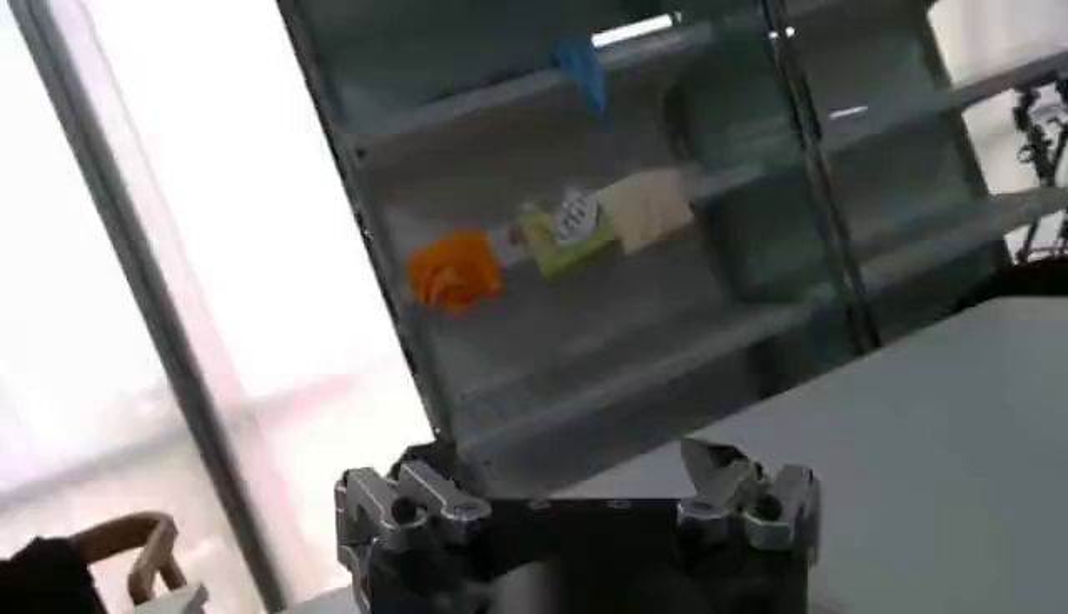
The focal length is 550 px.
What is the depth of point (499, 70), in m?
1.564
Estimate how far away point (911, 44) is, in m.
1.778
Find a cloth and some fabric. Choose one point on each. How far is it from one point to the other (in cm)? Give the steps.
Cloth: at (45, 578), depth ~ 134.8 cm
Fabric: at (643, 201), depth ~ 122.7 cm
Difference across the image ~ 170.0 cm
Depth difference = 134.8 - 122.7 = 12.1 cm
Distance = sqrt(difference across the image**2 + depth difference**2) = sqrt(170.0**2 + 12.1**2) = 170.4 cm
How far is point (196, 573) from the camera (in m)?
1.661
